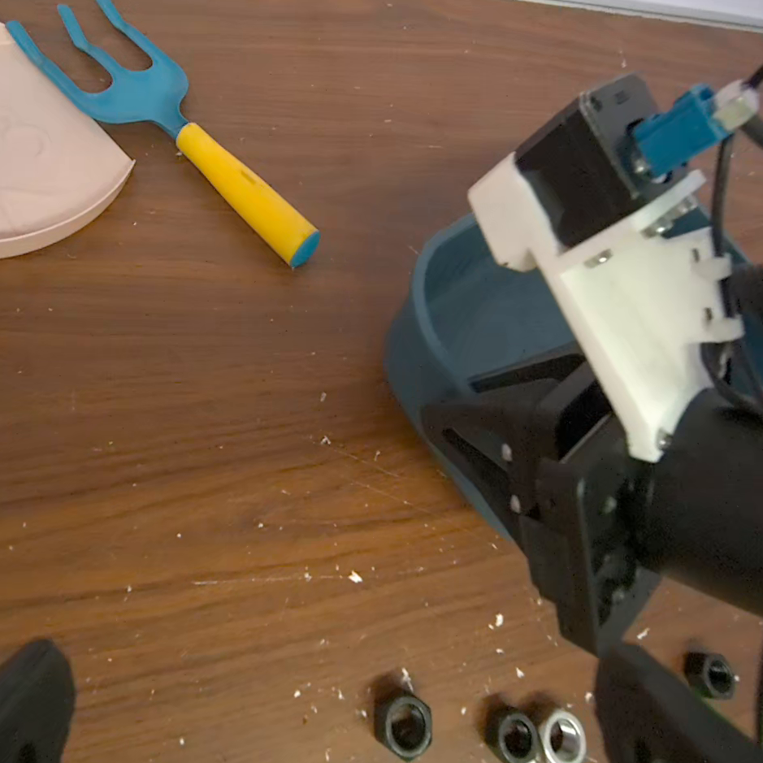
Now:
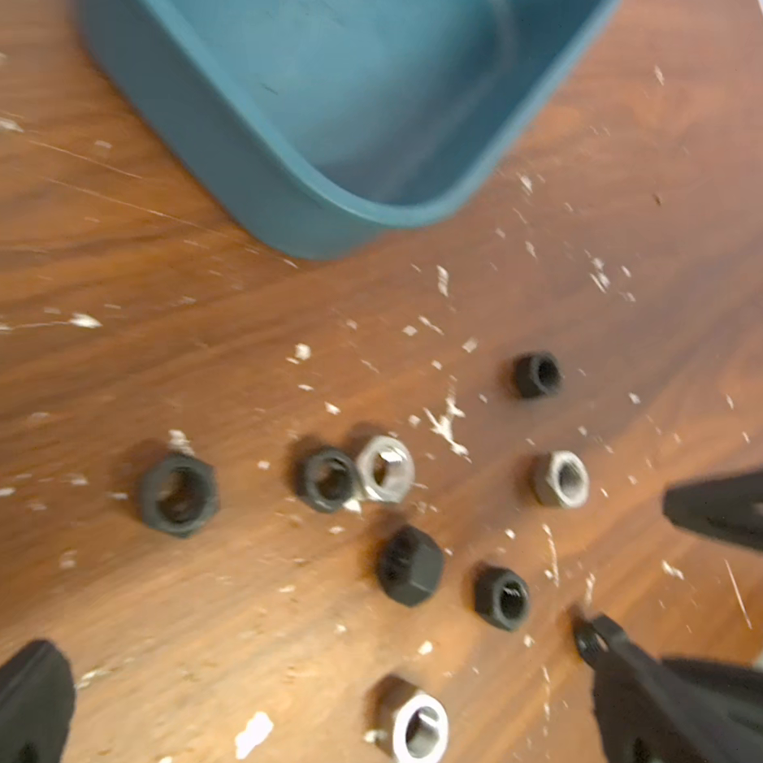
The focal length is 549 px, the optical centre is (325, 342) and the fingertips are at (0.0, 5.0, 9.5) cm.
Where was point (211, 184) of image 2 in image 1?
[456, 477]
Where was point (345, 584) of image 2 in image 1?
out of view
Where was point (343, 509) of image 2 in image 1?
out of view
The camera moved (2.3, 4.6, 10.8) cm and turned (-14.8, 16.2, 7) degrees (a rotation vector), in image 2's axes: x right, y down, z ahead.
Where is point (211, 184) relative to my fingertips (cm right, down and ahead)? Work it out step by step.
In image 1: (456, 477)
Lens distortion: small, but non-square pixels can throw off triangulation
Depth ≈ 20.0 cm
Right of the camera ≈ -4.2 cm
Down from the camera ≈ -5.4 cm
From the fingertips = (right, down, depth) - fingertips = (-4.2, -5.4, 20.0) - (0.0, 5.0, 9.5) = (-4.2, -10.4, 10.5) cm
Between the fingers? no
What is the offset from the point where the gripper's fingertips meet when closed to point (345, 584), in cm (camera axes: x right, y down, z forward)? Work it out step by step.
In image 1: out of view, so can't triangulate
Depth ≈ 20.9 cm
Right of the camera ≈ 0.8 cm
Down from the camera ≈ 8.6 cm
From the fingertips = (right, down, depth) - fingertips = (0.8, 8.6, 20.9) - (0.0, 5.0, 9.5) = (0.8, 3.6, 11.4) cm
Between the fingers? no
